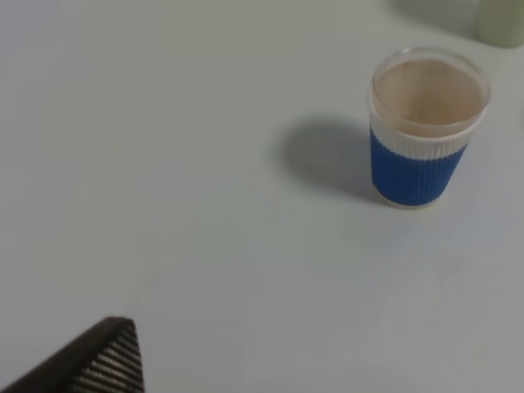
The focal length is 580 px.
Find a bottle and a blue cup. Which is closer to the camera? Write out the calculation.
Bottle: pixel (509, 15), depth ≈ 30.4 cm
Blue cup: pixel (416, 154), depth ≈ 22.8 cm
Compare the depths: 22.8 < 30.4
Closer: blue cup
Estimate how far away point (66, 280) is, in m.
0.248
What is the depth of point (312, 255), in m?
0.253
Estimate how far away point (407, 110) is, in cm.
23.2
